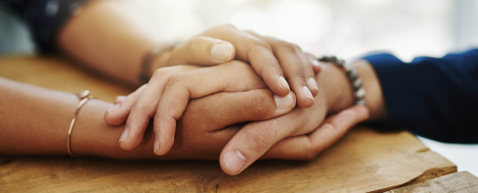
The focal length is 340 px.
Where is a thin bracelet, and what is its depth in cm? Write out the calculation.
Pixel: (82, 102)
Opposite edges: (67, 153), (84, 90)
Apparent span = √((84 - 67)² + (153 - 90)²) = 65 px
Physical span ≈ 5.2 cm
Depth = focal length · physical span / apparent span = 340 · 5.2 / 65 = 27.2 cm
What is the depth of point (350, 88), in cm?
32.5
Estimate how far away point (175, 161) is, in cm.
25.9
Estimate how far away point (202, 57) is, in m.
0.276
